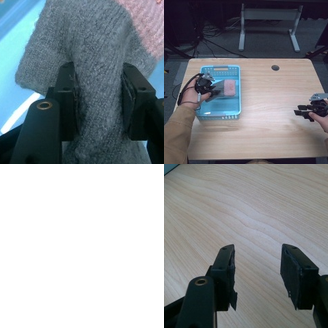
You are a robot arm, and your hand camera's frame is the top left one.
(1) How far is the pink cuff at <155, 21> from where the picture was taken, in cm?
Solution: 10.6
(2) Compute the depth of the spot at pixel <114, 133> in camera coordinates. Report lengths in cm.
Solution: 8.8
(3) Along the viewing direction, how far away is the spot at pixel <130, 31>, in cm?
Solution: 10.1
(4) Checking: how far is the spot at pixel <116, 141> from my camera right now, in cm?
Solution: 8.8
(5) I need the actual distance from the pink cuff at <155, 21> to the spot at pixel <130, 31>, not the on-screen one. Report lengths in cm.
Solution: 1.9
